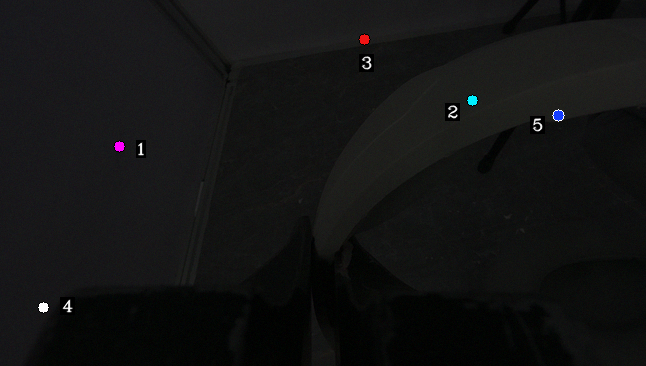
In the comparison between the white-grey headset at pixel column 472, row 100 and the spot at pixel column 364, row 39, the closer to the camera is the white-grey headset at pixel column 472, row 100.
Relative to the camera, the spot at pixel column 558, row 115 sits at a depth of 7 cm.
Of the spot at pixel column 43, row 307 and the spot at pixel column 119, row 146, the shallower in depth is the spot at pixel column 43, row 307.
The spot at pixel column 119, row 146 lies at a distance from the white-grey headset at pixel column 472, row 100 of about 59 cm.
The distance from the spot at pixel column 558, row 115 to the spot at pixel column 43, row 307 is 58 cm.
